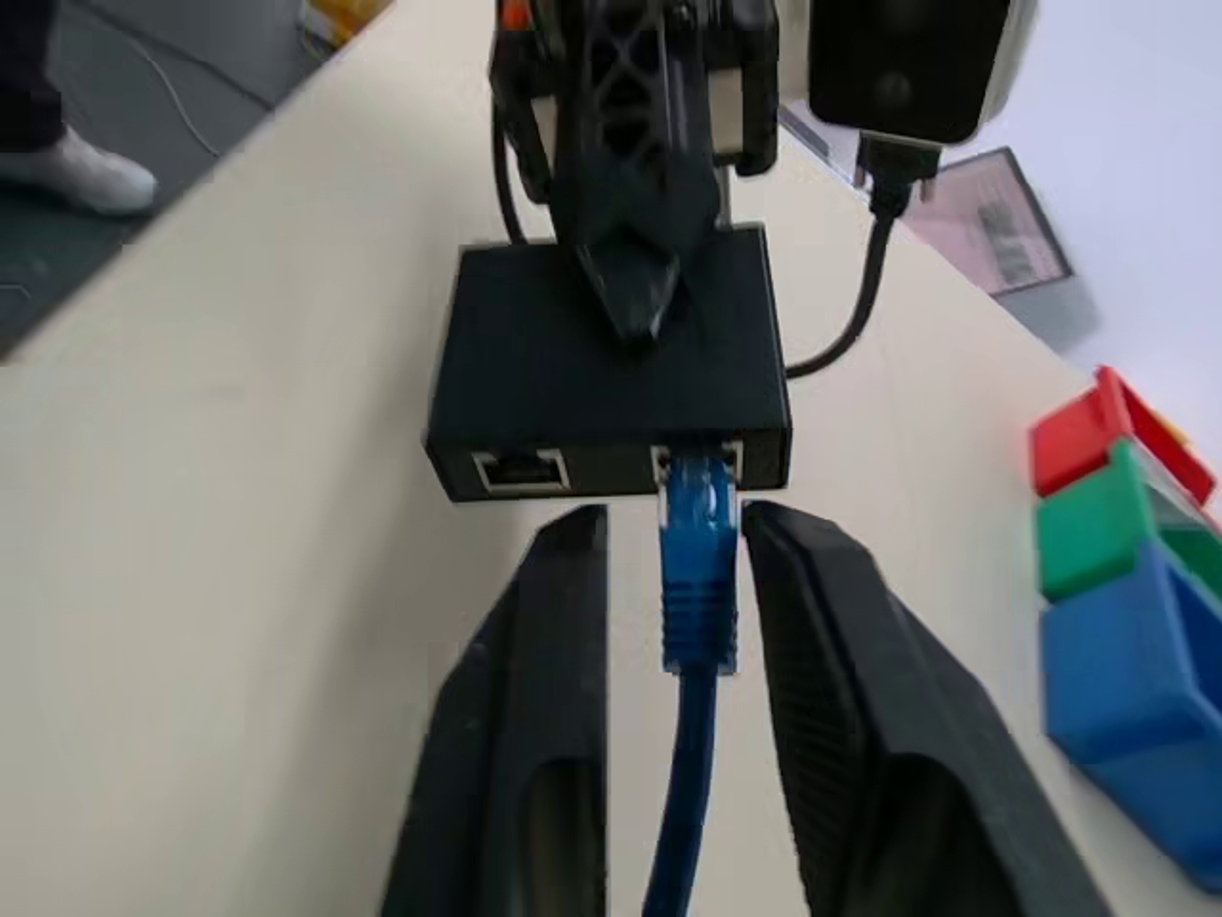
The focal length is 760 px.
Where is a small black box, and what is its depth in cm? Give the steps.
Position in the image: (548, 409)
Endpoints: (438, 372), (782, 357)
Size in pixels = sqrt((782 - 438)^2 + (372 - 357)^2) = 344 px
Actual size: about 5.5 cm
Distance = focal length * actual size / size in pixels = 760 * 5.5 / 344 = 12.2 cm
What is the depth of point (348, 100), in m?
0.359
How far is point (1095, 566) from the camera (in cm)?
46.6
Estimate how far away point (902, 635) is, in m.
0.069
